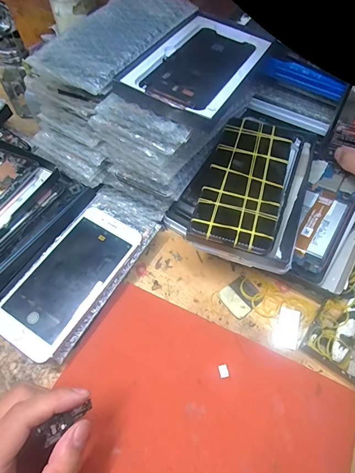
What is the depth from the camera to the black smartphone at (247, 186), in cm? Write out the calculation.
Edges: (261, 122), (226, 245)
Actual span across the view ≈ 12.9 cm
Span in the image = √((261 − 226)² + (245 − 122)²) = 128 px
Focal length ≈ 320 px
Depth = focal length × actual span / span in the image = 320 × 12.9 / 128 = 32.2 cm
